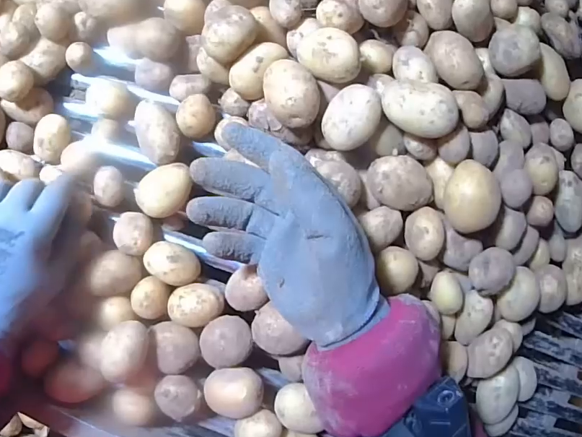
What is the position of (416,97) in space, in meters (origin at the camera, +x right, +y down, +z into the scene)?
(0.100, -0.088, 0.319)

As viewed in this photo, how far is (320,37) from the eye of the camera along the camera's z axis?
318 mm

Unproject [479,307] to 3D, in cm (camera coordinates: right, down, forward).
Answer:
(17.1, 7.2, 36.0)

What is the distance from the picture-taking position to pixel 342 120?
1.077 ft

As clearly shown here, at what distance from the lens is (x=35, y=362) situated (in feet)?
1.174

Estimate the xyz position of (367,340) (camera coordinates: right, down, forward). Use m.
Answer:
(0.053, 0.075, 0.277)

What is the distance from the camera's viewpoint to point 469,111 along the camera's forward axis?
1.088 ft

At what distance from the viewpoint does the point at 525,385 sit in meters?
0.393

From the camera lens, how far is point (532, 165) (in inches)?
13.62

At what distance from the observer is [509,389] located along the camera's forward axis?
1.214ft

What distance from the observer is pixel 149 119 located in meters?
0.357

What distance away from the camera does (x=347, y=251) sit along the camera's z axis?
264 millimetres
